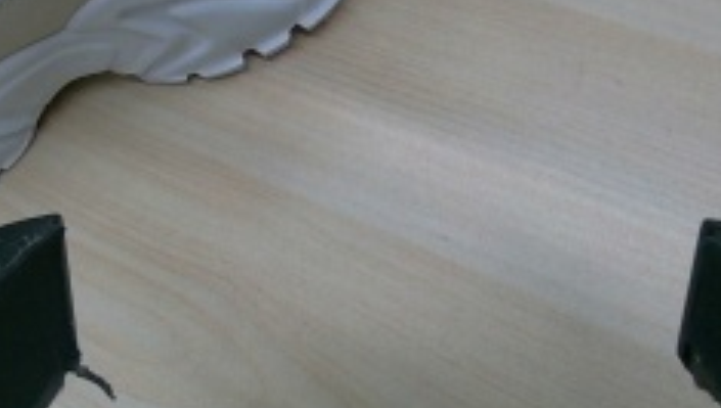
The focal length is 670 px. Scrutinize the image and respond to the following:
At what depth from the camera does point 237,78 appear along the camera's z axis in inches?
7.22

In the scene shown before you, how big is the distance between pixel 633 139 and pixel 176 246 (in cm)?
11.6

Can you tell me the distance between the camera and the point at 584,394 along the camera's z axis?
5.67 inches

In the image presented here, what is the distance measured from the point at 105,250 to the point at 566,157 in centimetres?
11.7

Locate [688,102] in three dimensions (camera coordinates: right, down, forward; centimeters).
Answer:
(8.1, -2.5, 17.1)

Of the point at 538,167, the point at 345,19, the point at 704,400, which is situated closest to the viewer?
the point at 704,400

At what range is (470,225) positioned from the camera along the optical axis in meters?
0.161

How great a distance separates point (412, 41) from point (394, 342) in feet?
0.273

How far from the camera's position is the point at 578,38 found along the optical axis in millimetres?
181

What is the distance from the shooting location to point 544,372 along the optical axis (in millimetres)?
146

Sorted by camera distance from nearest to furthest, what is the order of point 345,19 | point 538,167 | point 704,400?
point 704,400 < point 538,167 < point 345,19

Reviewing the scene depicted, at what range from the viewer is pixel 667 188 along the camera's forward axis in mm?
162

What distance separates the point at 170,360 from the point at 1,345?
3.30 inches

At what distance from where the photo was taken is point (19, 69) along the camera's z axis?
0.157m

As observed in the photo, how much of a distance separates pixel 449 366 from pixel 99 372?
0.080 metres

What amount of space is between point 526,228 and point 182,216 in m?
0.084

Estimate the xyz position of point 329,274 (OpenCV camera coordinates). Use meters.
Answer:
(-0.007, 0.017, 0.158)

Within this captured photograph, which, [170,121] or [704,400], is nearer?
[704,400]

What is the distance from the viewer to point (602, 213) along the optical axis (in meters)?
0.161

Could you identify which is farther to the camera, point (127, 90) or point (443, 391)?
point (127, 90)

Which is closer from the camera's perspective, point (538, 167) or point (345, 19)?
point (538, 167)

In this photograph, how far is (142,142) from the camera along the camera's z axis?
0.177 metres

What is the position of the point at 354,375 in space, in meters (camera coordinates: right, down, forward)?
(-0.002, 0.038, 0.148)
